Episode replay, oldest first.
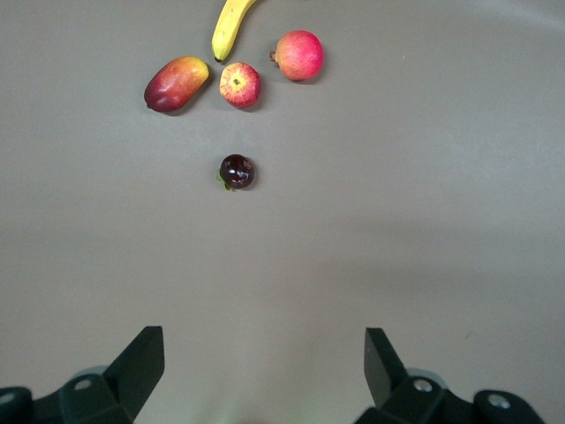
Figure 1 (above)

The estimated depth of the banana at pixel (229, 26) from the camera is 57.0 centimeters.
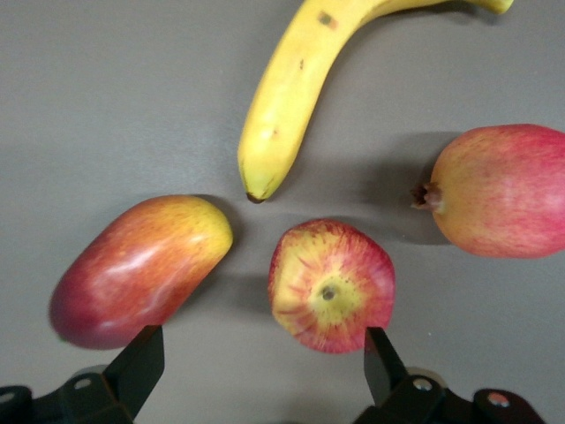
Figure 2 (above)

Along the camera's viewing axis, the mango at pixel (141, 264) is 18.4 centimeters out.
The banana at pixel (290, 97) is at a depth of 19.0 centimeters.
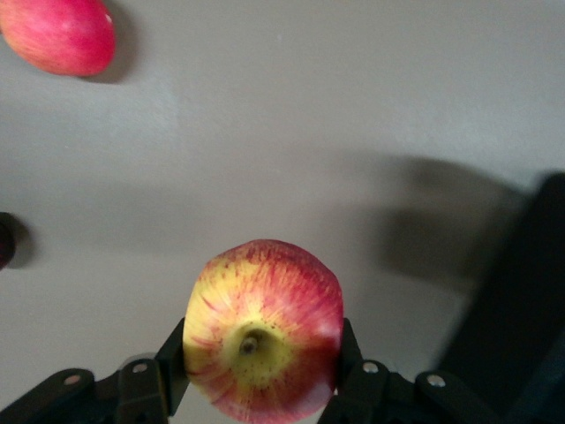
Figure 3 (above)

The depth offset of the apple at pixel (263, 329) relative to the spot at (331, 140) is -21.6 centimeters.
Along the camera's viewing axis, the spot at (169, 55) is 31.6 centimeters out.
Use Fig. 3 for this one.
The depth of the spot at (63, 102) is 32.3 centimeters.
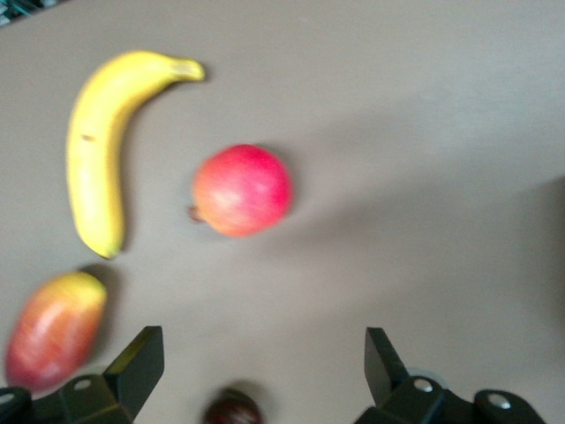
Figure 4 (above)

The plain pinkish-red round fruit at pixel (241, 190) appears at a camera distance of 24.9 centimeters.
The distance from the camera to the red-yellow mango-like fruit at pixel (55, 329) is 28.5 centimeters.
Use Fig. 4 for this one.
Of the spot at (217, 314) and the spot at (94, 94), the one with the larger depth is the spot at (217, 314).
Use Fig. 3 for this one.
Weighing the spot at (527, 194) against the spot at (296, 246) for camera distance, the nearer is the spot at (296, 246).
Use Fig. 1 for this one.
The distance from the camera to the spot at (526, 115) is 59.5 centimeters.
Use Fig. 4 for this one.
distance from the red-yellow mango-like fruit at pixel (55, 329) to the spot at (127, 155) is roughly 16.3 centimeters
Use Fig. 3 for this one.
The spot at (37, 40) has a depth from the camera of 24.8 centimeters.
